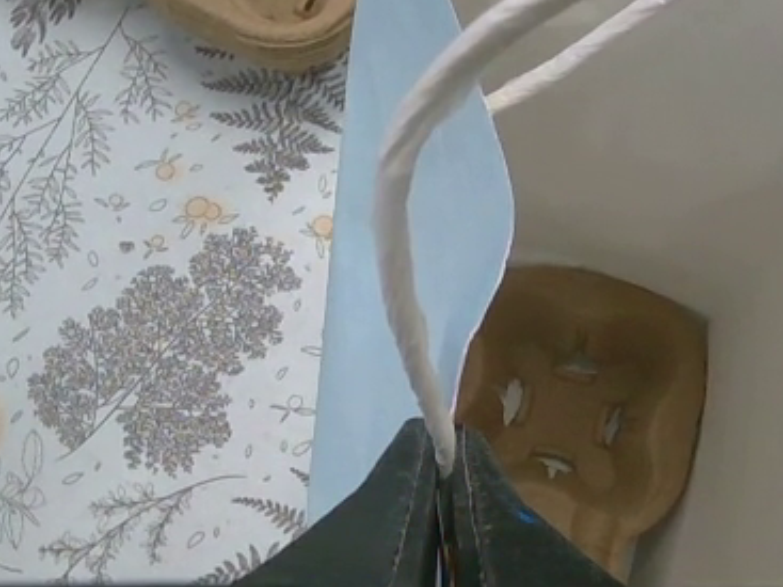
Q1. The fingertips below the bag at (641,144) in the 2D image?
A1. Yep.

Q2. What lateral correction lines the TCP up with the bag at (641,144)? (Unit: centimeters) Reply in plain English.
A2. Close to 5.9 centimeters to the right.

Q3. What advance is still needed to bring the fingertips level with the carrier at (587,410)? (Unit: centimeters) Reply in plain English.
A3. 10.8 centimeters.

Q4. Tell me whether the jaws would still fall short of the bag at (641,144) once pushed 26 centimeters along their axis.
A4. Nope.

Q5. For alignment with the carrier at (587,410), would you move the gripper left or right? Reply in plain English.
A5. Looks like right.

